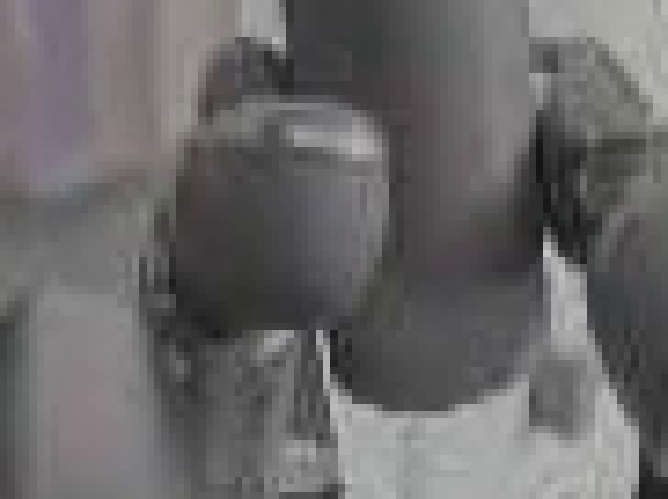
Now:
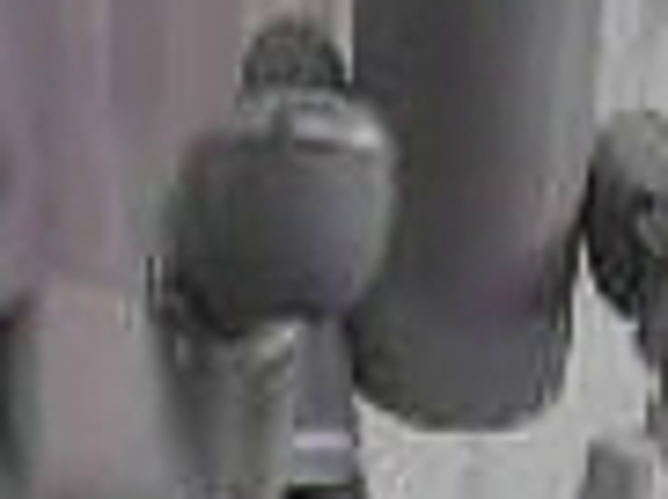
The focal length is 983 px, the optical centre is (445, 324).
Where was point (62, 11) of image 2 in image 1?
out of view
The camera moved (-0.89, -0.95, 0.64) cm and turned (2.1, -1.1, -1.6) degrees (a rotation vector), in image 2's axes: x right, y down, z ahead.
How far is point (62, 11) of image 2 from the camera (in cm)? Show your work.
Match in image 1: out of view, so can't triangulate
Depth by eye ≈ 11.5 cm
